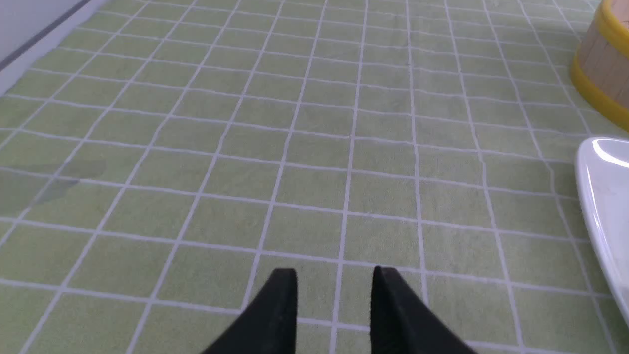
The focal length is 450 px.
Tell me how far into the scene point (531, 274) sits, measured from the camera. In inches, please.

10.2in from the camera.

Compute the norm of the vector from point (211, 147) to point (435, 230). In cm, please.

About 16.3cm, straight-line.

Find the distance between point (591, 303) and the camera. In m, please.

Close to 0.246m.

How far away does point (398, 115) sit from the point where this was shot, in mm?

363mm from the camera.

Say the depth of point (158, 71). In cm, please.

I'd estimate 38.6cm.

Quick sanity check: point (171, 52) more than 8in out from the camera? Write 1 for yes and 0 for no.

1

